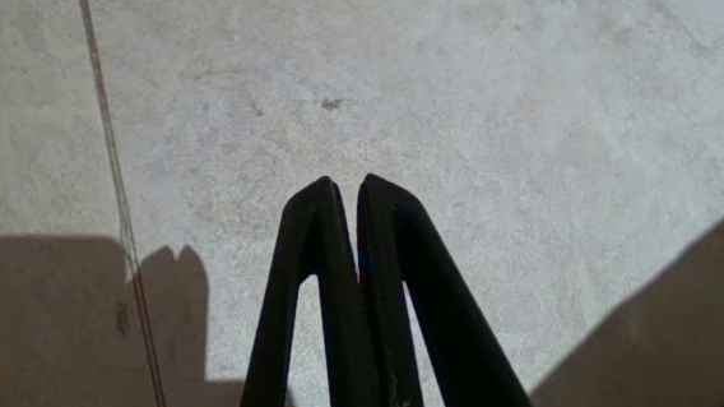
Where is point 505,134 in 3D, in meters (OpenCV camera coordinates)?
(0.048, -0.023, 0.293)

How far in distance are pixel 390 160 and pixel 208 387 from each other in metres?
0.10

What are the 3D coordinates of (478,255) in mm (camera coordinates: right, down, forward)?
(39, 18, 286)

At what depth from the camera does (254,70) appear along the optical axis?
278 mm

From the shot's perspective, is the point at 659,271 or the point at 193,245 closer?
the point at 193,245

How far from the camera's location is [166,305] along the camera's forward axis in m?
0.26

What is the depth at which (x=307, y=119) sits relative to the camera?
0.916 ft

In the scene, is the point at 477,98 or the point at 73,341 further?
the point at 477,98

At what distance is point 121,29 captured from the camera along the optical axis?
270mm

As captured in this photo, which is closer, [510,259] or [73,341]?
[73,341]

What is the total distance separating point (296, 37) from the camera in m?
0.28

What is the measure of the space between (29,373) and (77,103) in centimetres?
8.8

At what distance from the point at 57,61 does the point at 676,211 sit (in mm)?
218

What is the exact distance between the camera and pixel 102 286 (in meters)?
0.26

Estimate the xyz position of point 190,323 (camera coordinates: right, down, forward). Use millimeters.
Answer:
(-56, 39, 262)

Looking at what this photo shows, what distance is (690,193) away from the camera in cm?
30.5

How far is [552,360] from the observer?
0.29m

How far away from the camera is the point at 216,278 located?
266 millimetres

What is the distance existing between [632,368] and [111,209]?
18.4cm
